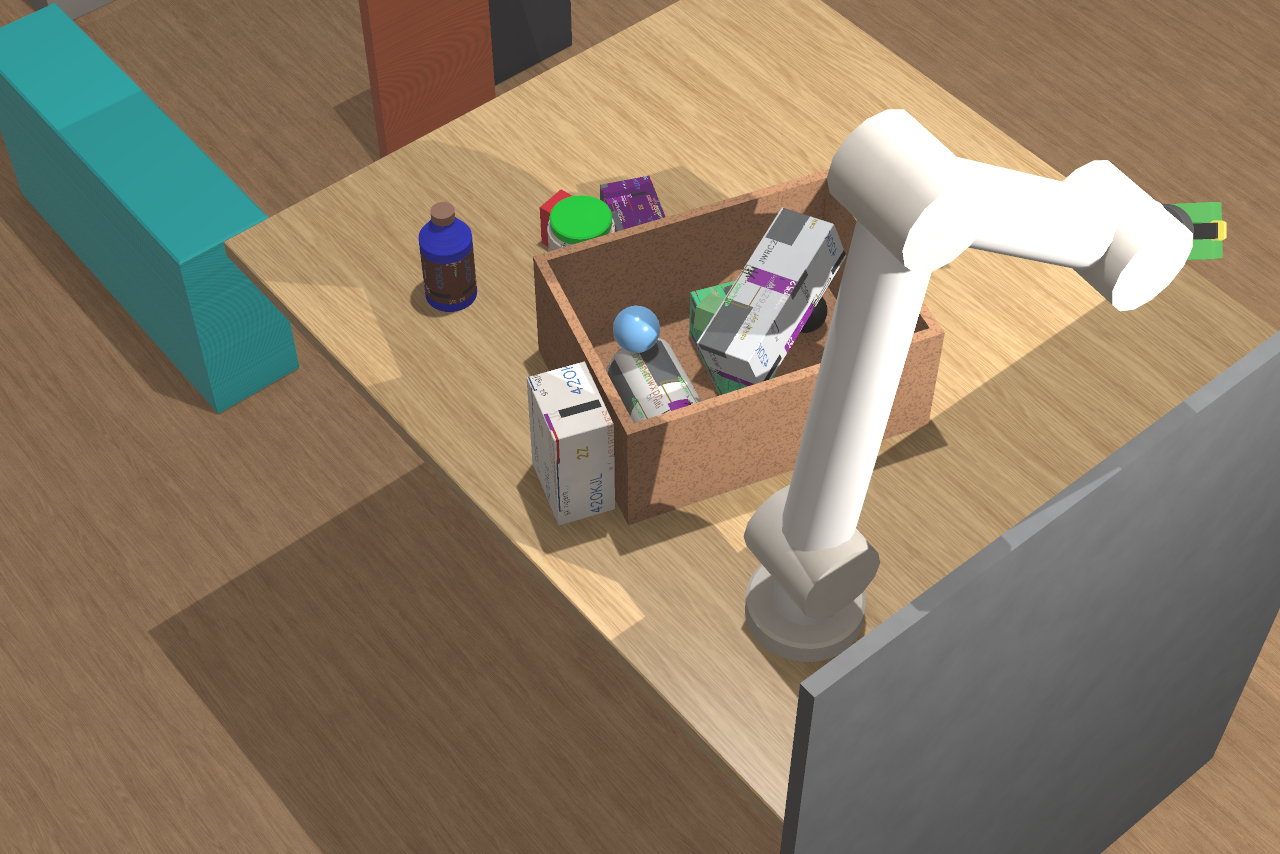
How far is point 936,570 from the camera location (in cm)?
228.3

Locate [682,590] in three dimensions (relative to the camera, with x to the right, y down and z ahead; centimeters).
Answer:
(4.9, 18.9, 226.6)

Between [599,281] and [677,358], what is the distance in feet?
0.481

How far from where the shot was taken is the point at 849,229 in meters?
2.436

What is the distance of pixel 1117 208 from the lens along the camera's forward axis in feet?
6.192

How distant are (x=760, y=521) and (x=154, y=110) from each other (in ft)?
6.089

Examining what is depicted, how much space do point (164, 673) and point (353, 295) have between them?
0.998 m

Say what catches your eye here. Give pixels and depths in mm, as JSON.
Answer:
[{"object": "bottle", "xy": [447, 260], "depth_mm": 2468}]

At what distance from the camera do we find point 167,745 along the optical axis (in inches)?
124.87

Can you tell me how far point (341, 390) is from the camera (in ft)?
11.966

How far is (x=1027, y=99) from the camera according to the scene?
4159mm

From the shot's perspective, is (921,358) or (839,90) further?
(839,90)

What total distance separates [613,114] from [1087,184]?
101.2 cm

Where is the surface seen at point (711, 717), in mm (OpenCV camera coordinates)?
(79, 319, 2159)

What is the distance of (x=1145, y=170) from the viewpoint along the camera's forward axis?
13.193 feet

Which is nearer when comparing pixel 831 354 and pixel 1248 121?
pixel 831 354

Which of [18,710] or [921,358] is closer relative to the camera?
[921,358]

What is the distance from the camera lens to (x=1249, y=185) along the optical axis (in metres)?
3.993
